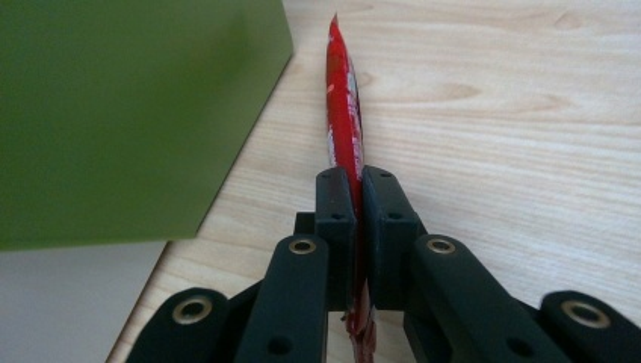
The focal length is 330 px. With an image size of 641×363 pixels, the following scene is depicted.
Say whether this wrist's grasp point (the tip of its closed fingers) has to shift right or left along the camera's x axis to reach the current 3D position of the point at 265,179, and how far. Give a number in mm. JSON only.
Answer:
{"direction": "left", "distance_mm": 33}

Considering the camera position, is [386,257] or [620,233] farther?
[620,233]

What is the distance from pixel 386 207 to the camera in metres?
0.079

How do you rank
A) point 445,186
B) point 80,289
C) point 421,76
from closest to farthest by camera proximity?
point 80,289
point 445,186
point 421,76

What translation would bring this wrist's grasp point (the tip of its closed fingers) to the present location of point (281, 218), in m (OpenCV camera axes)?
(-0.024, 0.009, 0.023)

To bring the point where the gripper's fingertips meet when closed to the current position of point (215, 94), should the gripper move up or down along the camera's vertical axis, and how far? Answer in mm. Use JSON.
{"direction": "up", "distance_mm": 40}

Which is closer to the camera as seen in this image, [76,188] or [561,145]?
[76,188]

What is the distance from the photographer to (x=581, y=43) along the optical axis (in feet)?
0.523

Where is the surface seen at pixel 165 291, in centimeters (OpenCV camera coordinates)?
(-5.9, 4.2, 12.6)

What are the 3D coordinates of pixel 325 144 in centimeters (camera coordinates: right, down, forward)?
(0.3, -1.7, 15.2)

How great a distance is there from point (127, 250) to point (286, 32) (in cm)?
12.9

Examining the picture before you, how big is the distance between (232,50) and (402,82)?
3.30 inches

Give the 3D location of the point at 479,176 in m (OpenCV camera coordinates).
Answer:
(0.064, -0.002, 0.132)

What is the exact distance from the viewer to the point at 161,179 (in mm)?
110

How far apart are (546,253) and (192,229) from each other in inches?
5.15

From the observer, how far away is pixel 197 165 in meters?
0.127

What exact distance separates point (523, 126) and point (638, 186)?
44 mm

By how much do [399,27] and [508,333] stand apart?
0.588ft

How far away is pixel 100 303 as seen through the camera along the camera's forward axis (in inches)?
4.28

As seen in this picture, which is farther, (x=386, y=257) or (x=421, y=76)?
(x=421, y=76)

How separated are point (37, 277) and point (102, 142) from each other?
0.172 feet

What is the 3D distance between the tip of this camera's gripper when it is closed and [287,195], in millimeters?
36

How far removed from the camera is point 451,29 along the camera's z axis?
0.180 meters

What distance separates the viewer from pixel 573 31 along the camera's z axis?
0.540ft

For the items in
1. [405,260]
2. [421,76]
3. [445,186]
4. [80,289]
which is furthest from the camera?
[421,76]

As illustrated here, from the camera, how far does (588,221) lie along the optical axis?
0.116 meters

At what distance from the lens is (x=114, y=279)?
11.1cm
